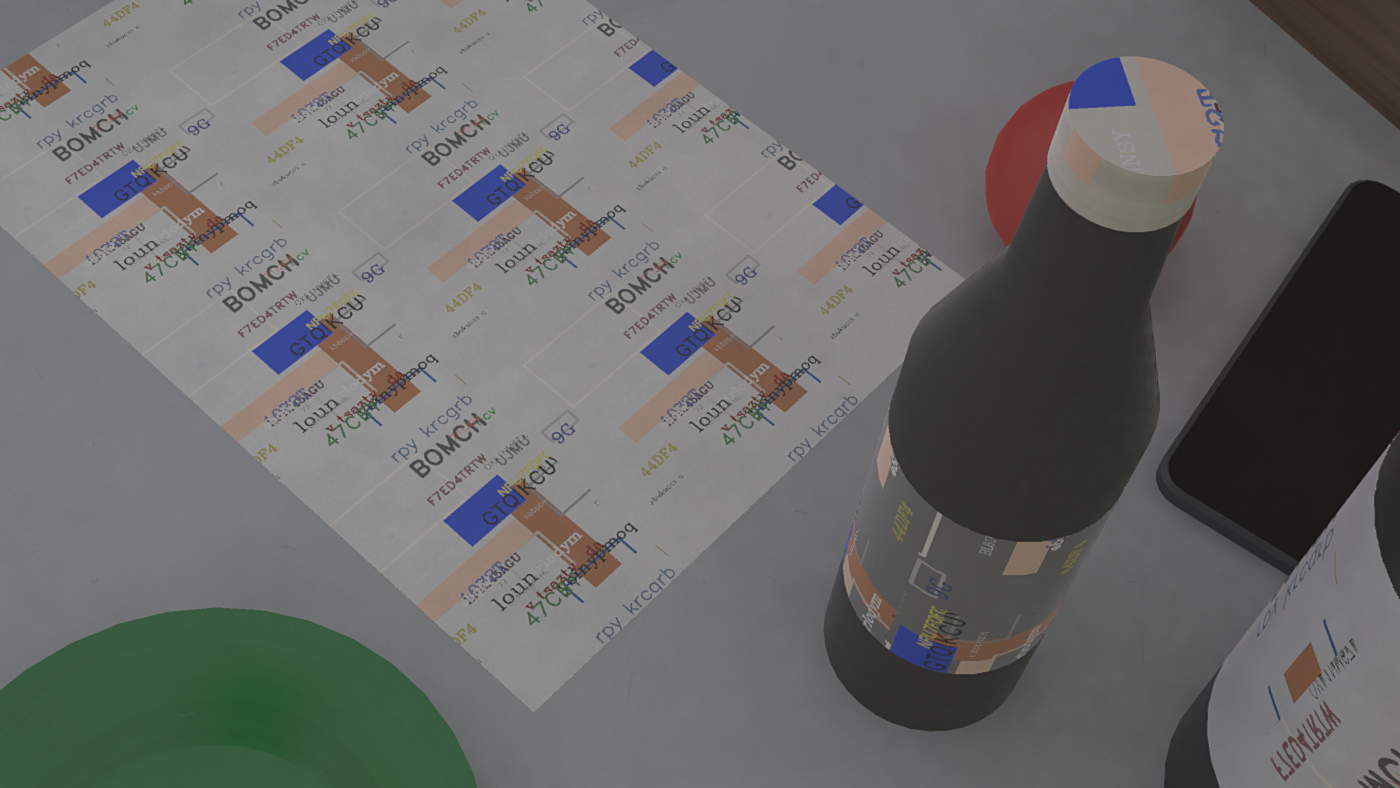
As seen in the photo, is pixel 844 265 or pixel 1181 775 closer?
pixel 1181 775

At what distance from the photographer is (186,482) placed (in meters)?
0.55

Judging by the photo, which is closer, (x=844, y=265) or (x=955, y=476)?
(x=955, y=476)

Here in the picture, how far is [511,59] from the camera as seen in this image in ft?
2.15

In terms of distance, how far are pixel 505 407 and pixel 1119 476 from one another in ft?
0.73

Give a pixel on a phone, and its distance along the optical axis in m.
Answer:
[1302,392], 0.593 m

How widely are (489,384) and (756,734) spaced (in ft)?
0.46

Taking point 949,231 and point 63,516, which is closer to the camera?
point 63,516

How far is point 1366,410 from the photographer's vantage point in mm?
592

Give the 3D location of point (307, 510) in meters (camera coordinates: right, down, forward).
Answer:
(-0.117, 0.035, 0.550)

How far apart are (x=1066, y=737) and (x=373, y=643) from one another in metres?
0.20

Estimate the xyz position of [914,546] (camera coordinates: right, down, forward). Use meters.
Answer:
(0.053, 0.037, 0.453)

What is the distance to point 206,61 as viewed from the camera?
642 millimetres

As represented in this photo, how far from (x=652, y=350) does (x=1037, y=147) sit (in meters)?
0.14

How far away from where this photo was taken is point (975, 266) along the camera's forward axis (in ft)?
2.04

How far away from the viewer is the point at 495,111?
0.64 meters

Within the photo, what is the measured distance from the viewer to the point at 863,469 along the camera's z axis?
57.4 centimetres

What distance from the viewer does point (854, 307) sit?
1.992 ft
